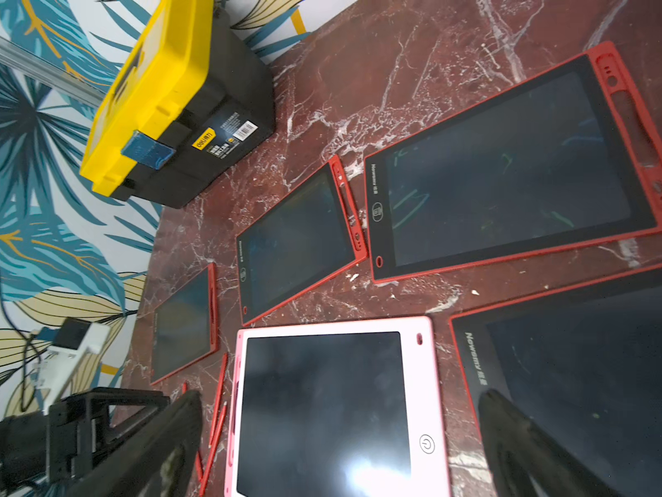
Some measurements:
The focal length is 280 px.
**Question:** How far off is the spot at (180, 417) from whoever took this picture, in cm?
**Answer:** 8.6

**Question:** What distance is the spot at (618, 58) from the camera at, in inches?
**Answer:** 7.9

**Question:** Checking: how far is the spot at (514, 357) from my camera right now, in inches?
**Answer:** 8.0

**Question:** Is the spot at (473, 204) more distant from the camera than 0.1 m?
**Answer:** yep

